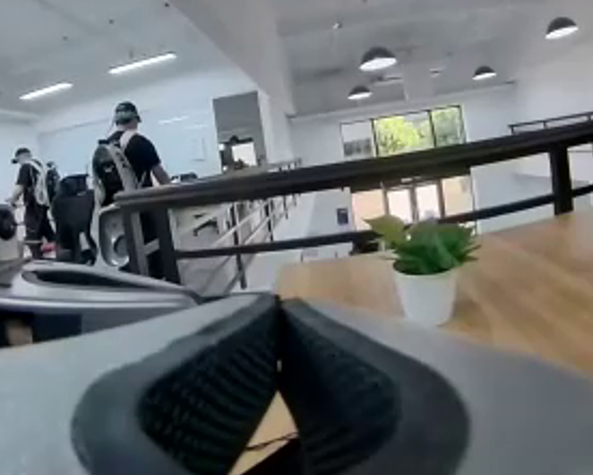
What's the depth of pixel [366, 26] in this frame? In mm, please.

approximately 5128 mm

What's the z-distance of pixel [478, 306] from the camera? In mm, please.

approximately 560 mm

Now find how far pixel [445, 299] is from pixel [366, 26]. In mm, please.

approximately 6167 mm

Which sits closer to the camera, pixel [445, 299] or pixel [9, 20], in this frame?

pixel [445, 299]

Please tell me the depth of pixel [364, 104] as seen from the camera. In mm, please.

approximately 6314 mm

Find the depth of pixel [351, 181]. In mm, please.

approximately 1020 mm

